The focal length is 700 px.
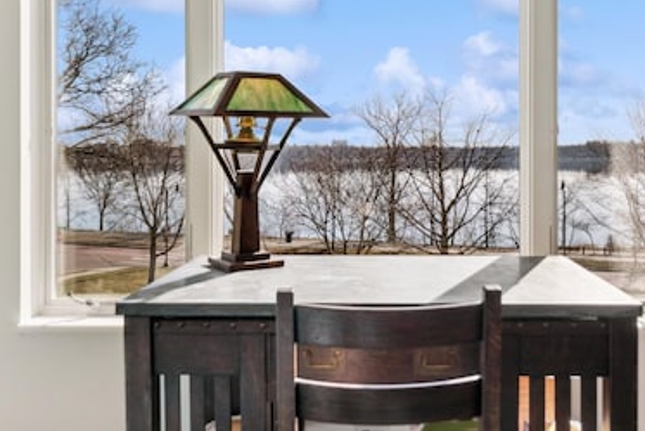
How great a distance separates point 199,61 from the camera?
8.93 feet

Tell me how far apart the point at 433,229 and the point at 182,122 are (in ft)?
3.52

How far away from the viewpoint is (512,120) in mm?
2681

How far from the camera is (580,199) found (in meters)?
2.68

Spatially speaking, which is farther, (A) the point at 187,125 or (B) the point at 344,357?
(A) the point at 187,125

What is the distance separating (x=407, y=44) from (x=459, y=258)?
0.92 m

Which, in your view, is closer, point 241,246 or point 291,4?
point 241,246

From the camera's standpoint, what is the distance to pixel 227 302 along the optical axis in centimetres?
174

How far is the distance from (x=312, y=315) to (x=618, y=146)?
5.94 ft

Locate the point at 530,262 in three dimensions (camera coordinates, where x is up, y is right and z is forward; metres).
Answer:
(-0.15, 0.67, 2.23)

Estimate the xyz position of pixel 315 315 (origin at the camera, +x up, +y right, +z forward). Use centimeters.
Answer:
(-19, -1, 136)

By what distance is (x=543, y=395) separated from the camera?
5.54ft

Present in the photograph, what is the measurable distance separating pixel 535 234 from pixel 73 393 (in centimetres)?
184

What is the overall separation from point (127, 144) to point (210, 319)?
1304mm

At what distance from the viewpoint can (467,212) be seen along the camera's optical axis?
2.75 meters

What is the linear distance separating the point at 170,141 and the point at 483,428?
5.99ft

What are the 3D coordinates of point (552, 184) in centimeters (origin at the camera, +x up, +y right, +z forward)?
(12, 89, 266)

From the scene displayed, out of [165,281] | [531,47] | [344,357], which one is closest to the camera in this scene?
[344,357]

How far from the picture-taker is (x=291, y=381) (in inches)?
55.0

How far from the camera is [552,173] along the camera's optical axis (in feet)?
8.72

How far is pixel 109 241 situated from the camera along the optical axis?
2.87 metres

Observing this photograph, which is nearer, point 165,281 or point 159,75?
point 165,281

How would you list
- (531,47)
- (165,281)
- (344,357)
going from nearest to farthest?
(344,357) < (165,281) < (531,47)
